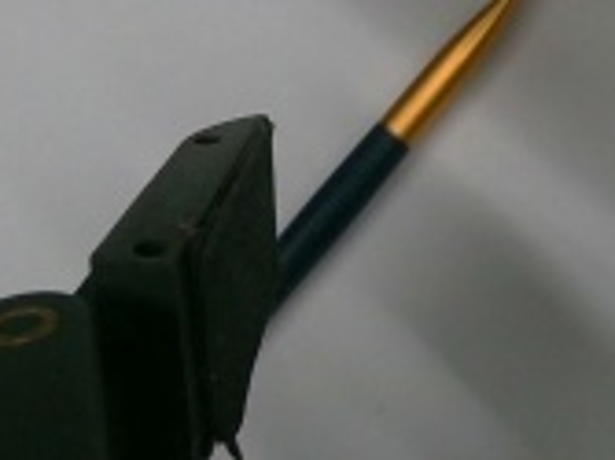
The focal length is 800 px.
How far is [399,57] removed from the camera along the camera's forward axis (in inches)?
5.69

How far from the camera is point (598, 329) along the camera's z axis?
0.129 m

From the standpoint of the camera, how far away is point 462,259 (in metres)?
0.136

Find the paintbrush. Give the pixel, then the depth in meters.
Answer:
[421, 101], 0.135 meters

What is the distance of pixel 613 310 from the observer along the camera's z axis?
12.9 centimetres

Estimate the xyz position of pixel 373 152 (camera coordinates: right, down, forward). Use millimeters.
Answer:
(12, -13, 136)

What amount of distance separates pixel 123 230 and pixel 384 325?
7.0cm

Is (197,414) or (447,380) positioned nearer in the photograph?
(197,414)

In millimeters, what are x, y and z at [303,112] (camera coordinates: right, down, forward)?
(0, -22, 148)

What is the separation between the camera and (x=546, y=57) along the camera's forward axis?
137 millimetres

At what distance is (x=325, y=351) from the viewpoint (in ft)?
0.461

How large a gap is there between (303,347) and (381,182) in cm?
3.1

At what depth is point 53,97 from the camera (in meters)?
0.161

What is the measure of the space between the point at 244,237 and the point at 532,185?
0.214 ft

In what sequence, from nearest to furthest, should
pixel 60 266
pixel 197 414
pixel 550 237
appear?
pixel 197 414
pixel 550 237
pixel 60 266

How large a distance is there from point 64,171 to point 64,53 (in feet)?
0.078

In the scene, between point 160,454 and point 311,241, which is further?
point 311,241

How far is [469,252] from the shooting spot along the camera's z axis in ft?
0.447
